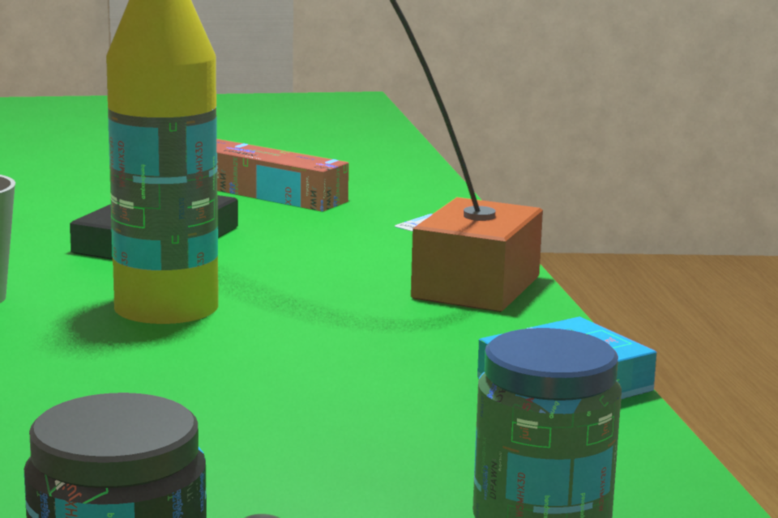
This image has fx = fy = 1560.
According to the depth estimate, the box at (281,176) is 1409 millimeters from the camera.
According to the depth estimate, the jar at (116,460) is 656 millimeters from the camera.
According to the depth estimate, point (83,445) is 666 millimeters from the camera.
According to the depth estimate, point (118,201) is 1094 millimeters from the camera.
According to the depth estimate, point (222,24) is 3855 millimeters from the camera.
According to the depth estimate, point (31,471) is 681 millimeters from the camera.
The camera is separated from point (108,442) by 670 millimeters.
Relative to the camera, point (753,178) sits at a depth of 4043 millimeters.
